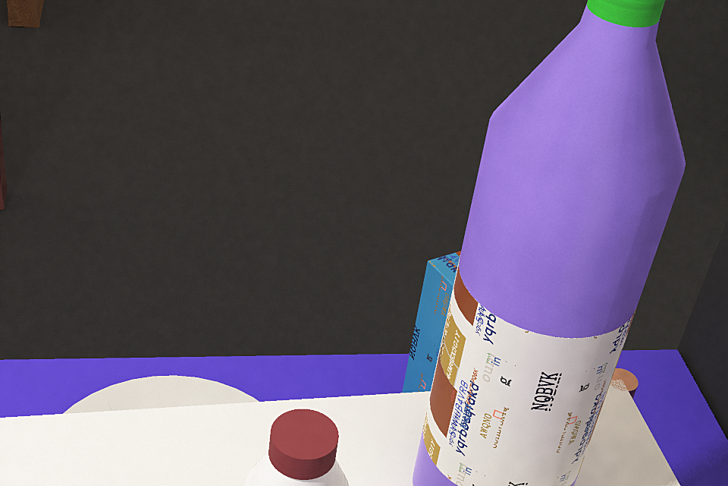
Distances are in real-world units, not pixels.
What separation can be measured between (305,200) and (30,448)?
1.70 m

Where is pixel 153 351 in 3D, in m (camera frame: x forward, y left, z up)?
(1.873, 0.363, -0.186)

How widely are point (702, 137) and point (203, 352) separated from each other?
4.843 feet

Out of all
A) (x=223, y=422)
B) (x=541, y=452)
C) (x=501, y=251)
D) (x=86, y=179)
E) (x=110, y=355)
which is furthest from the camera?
(x=86, y=179)

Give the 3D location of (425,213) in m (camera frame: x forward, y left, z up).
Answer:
(2.307, -0.130, 0.062)

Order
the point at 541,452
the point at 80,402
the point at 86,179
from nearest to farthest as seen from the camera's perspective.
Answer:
the point at 541,452 < the point at 80,402 < the point at 86,179

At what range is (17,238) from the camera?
2.08 m

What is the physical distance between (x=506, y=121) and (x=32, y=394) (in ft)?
1.92

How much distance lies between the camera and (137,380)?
91.7 cm

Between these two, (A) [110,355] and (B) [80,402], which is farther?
(A) [110,355]

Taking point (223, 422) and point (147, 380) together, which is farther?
point (147, 380)

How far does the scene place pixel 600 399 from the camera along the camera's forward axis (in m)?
0.54

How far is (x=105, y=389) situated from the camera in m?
0.91

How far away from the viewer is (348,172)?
94.45 inches

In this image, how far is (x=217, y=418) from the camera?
639 mm

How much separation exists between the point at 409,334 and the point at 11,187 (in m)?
0.87

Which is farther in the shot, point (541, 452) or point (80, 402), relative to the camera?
point (80, 402)

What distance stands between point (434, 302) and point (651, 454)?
0.760 feet

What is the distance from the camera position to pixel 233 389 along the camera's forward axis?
0.92 m

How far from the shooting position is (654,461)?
2.145 ft

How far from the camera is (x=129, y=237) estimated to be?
2.12m

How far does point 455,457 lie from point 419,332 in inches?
12.23

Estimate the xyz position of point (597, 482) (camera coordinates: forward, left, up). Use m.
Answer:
(0.635, -0.137, -0.140)
